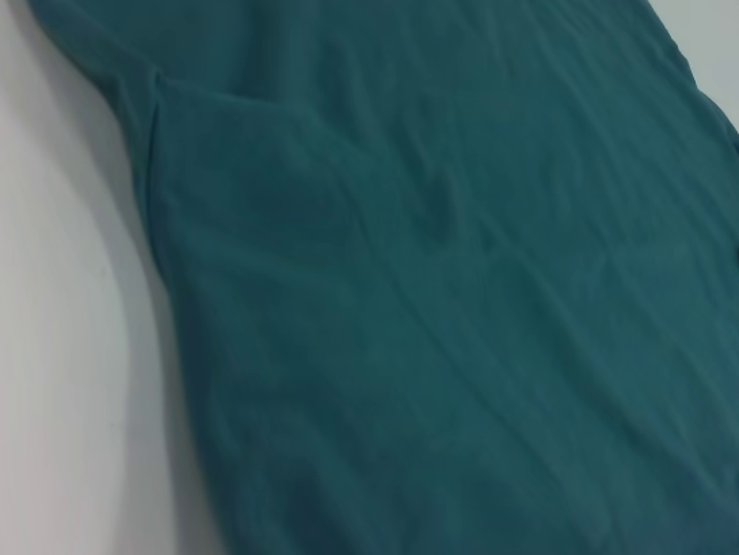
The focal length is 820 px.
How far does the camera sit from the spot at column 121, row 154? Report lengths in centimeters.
26.7 centimeters
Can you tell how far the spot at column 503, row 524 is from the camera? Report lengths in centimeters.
26.6 centimeters
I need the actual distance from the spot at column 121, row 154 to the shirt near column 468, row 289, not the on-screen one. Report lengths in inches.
5.5 inches
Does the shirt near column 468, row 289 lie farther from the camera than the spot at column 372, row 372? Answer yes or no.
Yes
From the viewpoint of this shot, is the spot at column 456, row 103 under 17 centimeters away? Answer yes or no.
No
